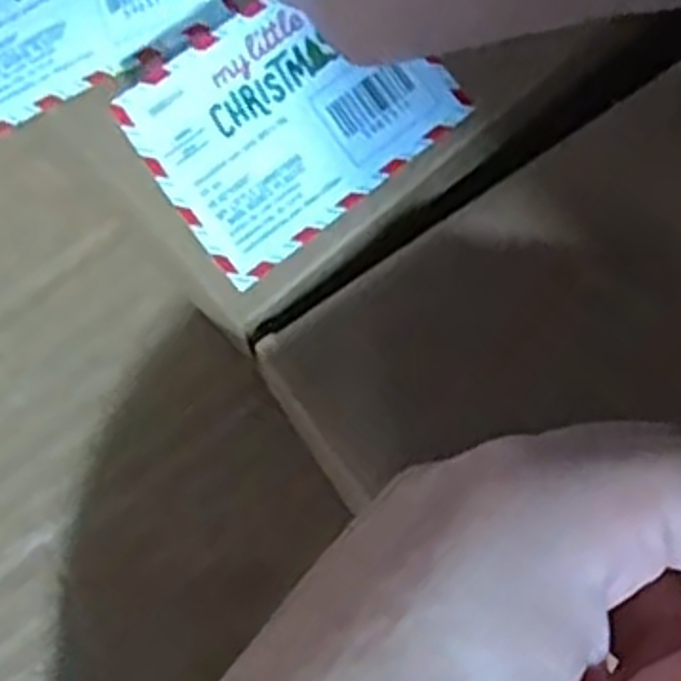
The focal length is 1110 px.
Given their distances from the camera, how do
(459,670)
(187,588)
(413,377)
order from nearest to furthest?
(459,670) < (413,377) < (187,588)

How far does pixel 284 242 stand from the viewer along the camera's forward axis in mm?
235

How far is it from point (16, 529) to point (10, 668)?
32 mm

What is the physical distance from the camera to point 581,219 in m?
0.229

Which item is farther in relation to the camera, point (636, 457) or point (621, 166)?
point (621, 166)

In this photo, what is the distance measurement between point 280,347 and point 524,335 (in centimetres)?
5.0

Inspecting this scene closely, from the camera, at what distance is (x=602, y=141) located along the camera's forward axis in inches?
9.10

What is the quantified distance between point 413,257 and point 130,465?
0.292 feet

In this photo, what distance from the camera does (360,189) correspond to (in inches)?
9.32

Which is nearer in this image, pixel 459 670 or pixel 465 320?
pixel 459 670

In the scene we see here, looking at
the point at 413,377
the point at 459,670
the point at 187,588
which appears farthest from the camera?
the point at 187,588

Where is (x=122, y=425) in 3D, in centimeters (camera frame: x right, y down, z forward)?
(-5.2, 2.0, 27.0)

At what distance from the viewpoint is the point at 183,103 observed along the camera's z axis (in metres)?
0.224

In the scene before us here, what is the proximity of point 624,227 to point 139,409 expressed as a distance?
12.1cm

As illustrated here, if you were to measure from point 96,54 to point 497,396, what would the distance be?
0.360ft

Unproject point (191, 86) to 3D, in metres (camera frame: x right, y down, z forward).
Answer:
(-0.029, -0.049, 0.223)

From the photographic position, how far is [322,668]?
14.1 centimetres

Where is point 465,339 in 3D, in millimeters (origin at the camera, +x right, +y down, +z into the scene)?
(25, 0, 223)

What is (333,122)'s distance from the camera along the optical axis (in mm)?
237

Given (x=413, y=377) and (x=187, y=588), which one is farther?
(x=187, y=588)

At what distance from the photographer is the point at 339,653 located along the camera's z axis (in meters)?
0.142

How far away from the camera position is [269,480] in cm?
25.8

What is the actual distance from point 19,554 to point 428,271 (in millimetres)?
118
